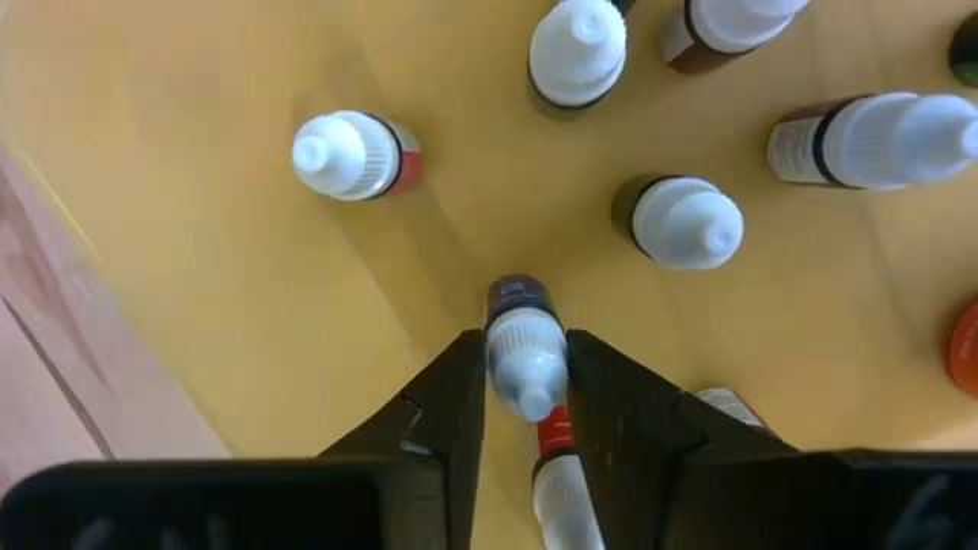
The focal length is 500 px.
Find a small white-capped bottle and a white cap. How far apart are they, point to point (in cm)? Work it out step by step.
Small white-capped bottle: at (674, 213), depth: about 9.1 cm
White cap: at (578, 35), depth: about 8.5 cm
Offset in the image plane: about 3.5 cm
Depth offset = 9.1 - 8.5 = 0.6 cm
Total distance = sqrt(offset in the image plane^2 + depth offset^2) = sqrt(3.5^2 + 0.6^2) = 3.6 cm
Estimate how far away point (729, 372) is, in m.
0.137
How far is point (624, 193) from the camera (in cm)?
12.4
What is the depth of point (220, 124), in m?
0.133
